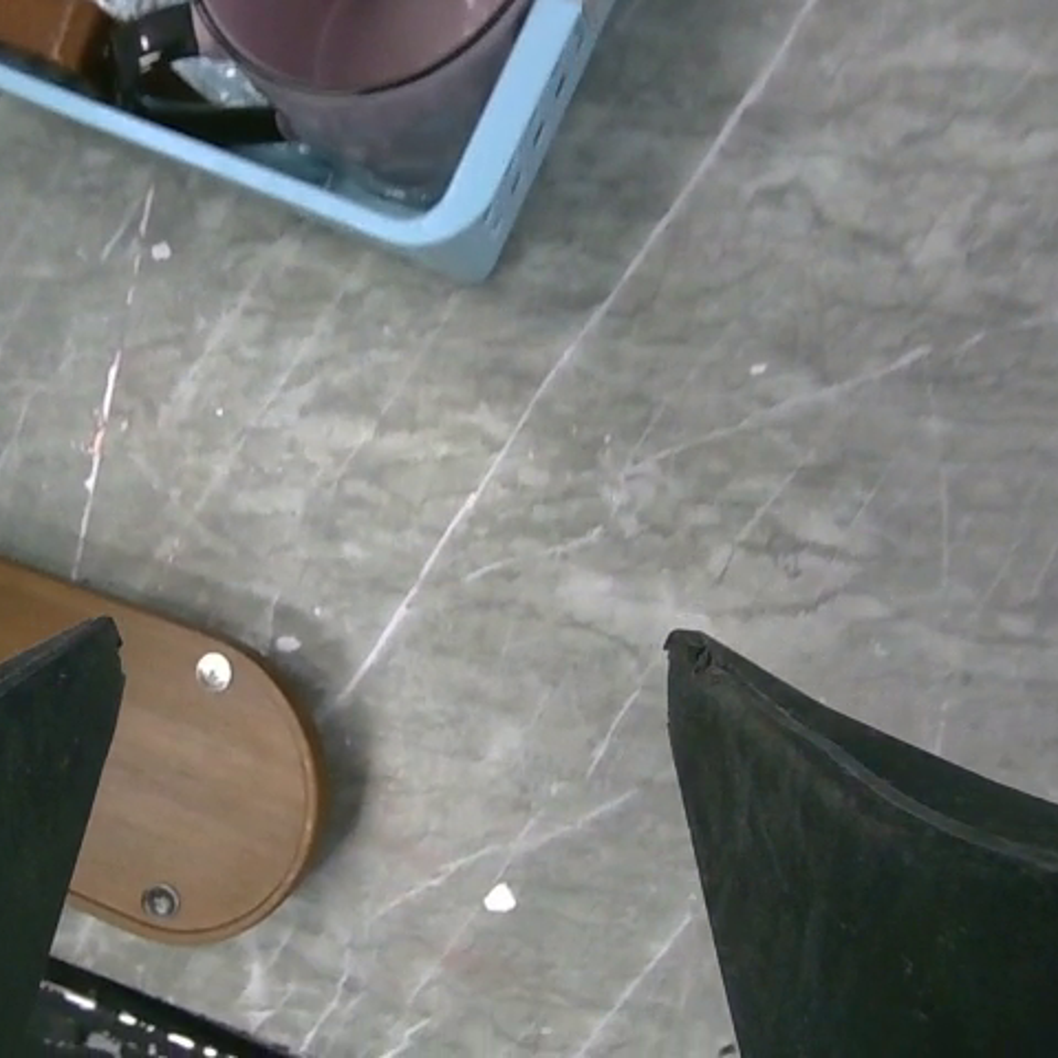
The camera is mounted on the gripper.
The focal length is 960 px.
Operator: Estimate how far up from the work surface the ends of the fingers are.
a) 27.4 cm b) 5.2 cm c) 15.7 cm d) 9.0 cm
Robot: c
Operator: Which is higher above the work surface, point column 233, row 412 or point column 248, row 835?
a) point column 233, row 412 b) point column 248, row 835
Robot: b
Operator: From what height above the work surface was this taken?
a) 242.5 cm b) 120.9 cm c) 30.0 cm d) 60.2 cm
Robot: c
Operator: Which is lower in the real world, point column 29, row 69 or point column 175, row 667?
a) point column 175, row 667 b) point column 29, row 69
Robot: a
